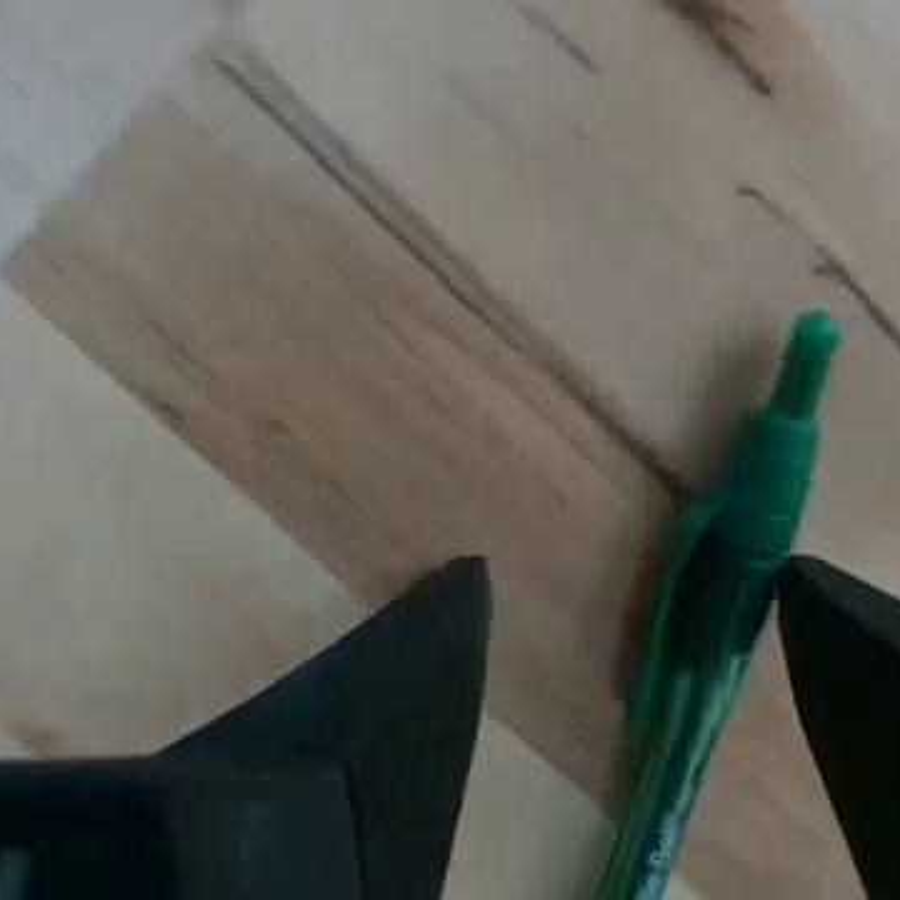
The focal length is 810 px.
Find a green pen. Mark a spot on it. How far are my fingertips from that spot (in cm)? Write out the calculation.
Where the fingertips would meet: pixel (643, 589), depth: about 10.9 cm
Green pen: pixel (731, 546), depth: about 10.4 cm
Ahead = object depth - fingertip depth = 10.4 - 10.9 = -0.5 cm
Right of the fingertips: about 1.1 cm
Down from the fingertips: about -0.6 cm
Straight-line distance = sqrt(ahead^2 + right^2 + down^2) = sqrt((-0.5)^2 + 1.1^2 + (-0.6)^2) = 1.3 cm
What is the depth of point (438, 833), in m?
0.08
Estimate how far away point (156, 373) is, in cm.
9.9
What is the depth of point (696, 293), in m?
0.10
